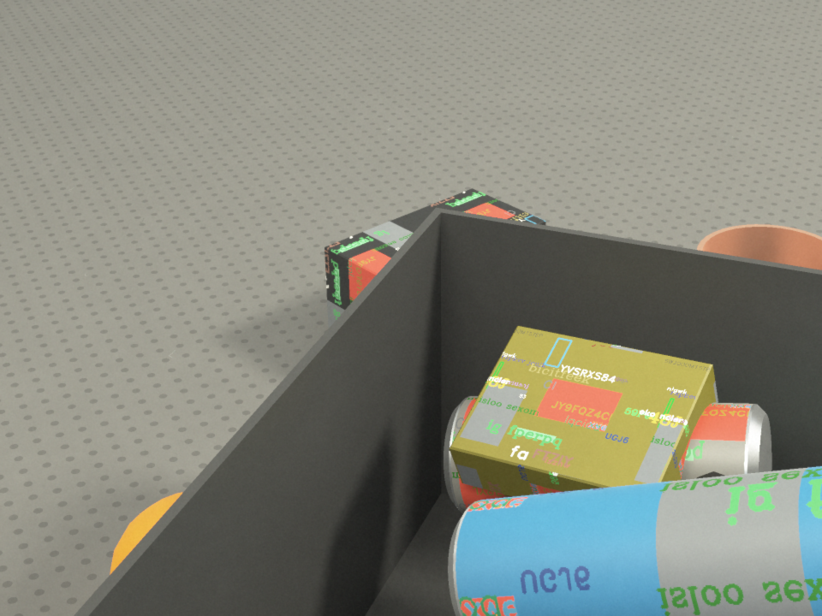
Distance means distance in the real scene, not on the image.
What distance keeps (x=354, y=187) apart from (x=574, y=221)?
0.586 ft

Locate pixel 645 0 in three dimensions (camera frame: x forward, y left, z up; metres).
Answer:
(1.500, -0.257, 0.337)

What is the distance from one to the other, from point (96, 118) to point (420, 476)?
647mm

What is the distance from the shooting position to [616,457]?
21.43 inches

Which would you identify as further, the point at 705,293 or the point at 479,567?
the point at 705,293

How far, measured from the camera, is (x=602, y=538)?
433 mm

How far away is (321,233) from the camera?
1.014 metres

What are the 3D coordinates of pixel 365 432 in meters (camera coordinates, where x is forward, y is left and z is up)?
(0.608, 0.020, -0.055)

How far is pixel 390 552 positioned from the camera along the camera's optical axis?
67.2 cm

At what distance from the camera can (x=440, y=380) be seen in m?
0.698

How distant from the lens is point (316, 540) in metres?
0.576

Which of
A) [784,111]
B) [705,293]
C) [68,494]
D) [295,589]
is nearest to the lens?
[295,589]

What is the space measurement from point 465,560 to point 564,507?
37 millimetres

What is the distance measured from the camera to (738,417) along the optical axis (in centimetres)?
55.7

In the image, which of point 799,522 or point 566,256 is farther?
point 566,256

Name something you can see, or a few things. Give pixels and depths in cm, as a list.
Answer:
- box (580, 417): 56.3 cm

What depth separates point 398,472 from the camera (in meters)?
0.662

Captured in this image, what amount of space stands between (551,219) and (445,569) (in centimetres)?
41.0
